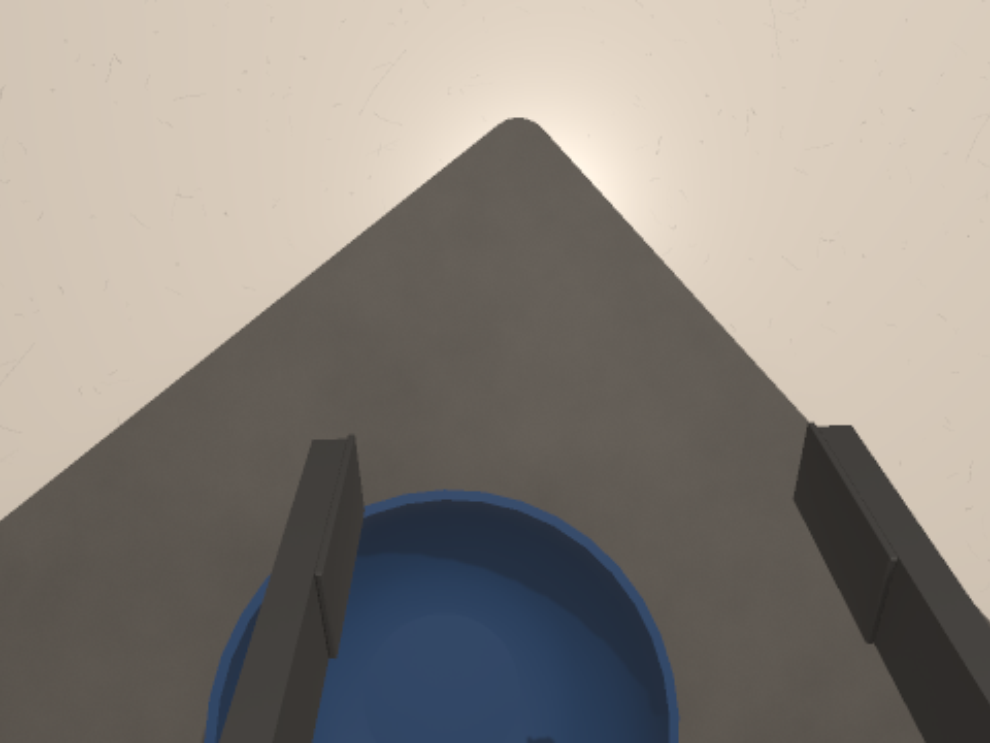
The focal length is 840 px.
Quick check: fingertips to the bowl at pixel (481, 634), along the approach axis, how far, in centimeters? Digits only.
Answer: 9.1
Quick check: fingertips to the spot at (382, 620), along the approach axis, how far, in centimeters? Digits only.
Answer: 9.1
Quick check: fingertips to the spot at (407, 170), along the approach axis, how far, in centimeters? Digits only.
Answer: 20.2
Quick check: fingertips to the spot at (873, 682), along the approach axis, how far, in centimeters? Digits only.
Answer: 9.1
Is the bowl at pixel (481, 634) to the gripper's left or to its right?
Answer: left
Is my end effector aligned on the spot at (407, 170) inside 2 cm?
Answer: No.
